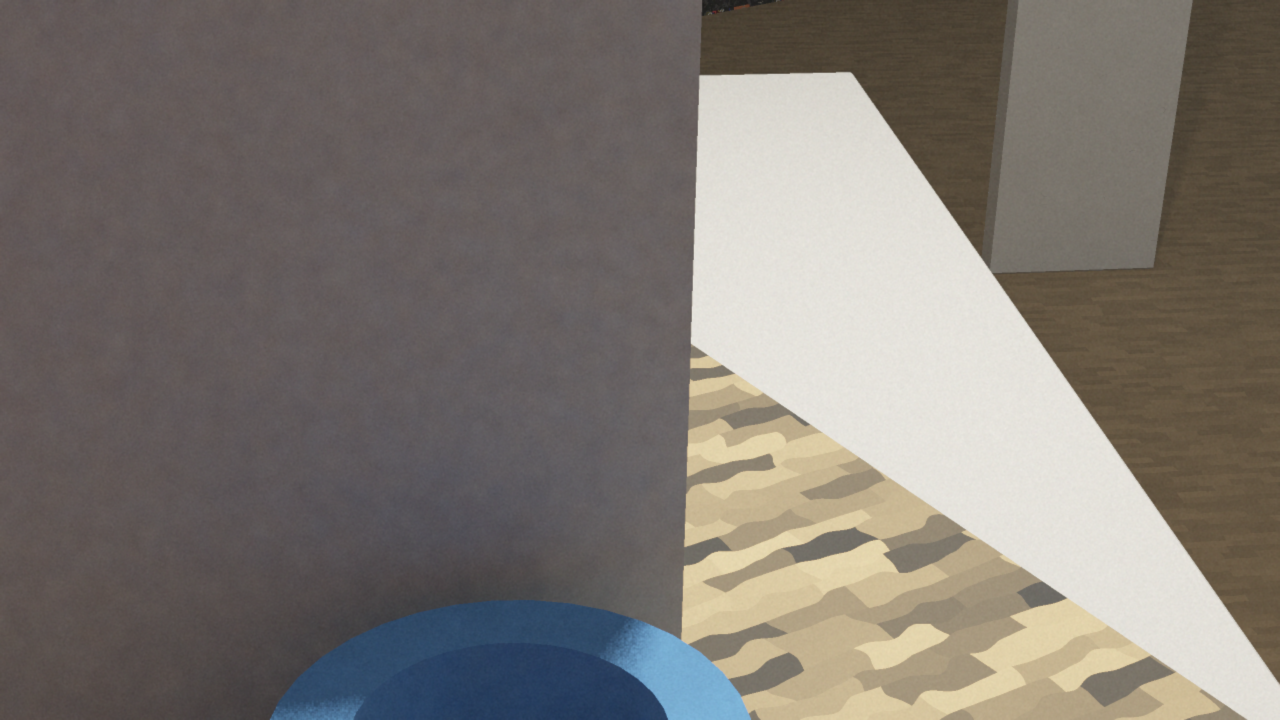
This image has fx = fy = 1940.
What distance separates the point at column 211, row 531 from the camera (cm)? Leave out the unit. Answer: 49.6
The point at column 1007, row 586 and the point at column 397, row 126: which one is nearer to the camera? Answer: point at column 397, row 126
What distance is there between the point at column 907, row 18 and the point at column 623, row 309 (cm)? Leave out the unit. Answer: 331.5
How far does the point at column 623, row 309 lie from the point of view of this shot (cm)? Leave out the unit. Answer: 49.3
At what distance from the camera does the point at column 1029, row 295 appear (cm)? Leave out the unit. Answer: 256.6
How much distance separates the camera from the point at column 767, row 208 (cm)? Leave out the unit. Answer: 88.4
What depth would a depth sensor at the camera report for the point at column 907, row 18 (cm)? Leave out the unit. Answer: 370.5
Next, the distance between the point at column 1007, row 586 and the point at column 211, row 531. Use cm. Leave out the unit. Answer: 25.0
